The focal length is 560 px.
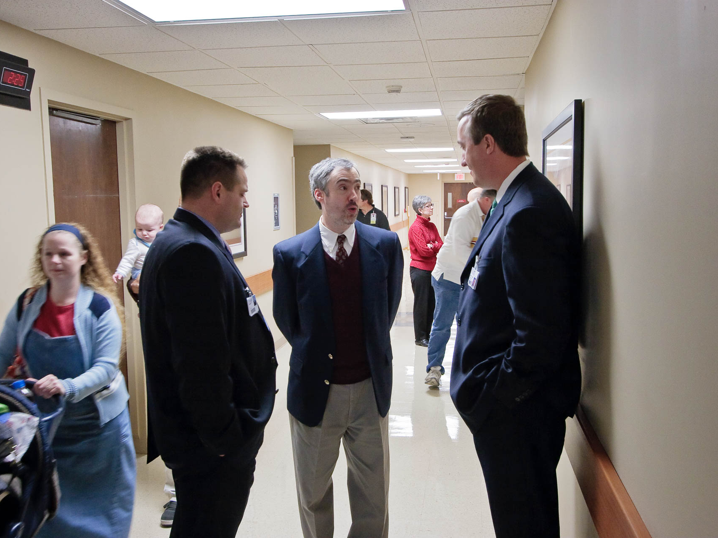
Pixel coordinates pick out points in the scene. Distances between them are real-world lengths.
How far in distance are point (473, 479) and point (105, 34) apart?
135 inches

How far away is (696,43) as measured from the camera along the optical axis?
0.95m

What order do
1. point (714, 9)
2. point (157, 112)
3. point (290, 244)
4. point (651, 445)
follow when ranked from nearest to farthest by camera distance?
point (714, 9) < point (651, 445) < point (290, 244) < point (157, 112)

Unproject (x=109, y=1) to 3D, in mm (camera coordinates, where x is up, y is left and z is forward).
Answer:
(1256, 1171, 2642)

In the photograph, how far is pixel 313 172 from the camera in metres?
2.41

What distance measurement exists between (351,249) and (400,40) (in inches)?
67.0

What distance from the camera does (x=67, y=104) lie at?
3.36m

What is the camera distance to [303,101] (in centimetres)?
545

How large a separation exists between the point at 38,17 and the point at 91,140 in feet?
3.26

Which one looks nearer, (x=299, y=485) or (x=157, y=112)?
(x=299, y=485)

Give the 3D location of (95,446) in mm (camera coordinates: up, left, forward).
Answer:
(-712, 1054, 2257)

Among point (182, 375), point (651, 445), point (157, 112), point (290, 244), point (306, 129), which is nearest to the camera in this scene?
point (651, 445)

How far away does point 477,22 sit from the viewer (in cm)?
302

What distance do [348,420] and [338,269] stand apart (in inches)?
24.2

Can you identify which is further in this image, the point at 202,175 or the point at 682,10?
the point at 202,175

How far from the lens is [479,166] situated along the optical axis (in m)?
1.85

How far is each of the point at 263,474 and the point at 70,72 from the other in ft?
9.08

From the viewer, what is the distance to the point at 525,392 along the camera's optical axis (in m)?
1.60

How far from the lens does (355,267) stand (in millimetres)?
2280

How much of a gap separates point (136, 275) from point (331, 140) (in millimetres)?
5789

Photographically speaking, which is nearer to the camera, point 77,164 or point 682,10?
point 682,10

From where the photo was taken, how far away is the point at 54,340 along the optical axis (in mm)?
2219

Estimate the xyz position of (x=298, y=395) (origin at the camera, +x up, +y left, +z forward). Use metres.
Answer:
(-0.51, 0.24, 2.23)
